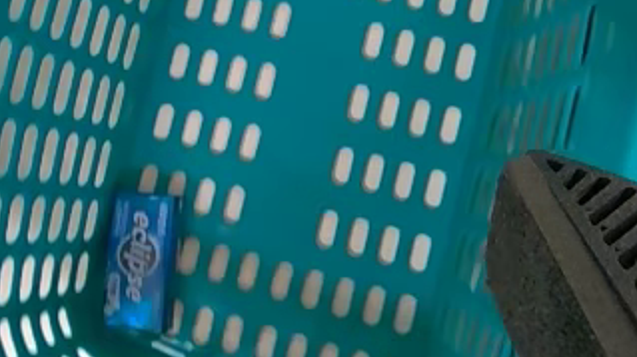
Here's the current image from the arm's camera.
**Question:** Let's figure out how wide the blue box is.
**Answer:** 39 millimetres.

